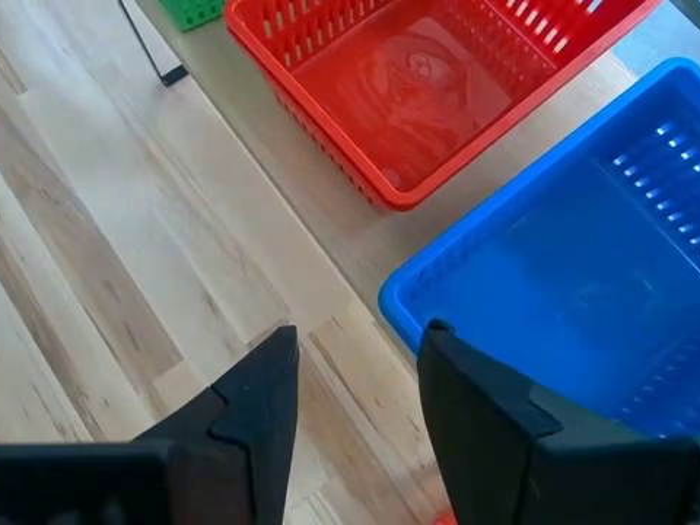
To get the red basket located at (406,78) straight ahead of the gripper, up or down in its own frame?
up
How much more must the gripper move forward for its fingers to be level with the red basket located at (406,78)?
6.9 inches
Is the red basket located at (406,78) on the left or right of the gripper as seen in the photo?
right
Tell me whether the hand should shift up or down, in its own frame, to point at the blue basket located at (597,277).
down
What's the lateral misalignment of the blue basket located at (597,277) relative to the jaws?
right by 4.8 inches
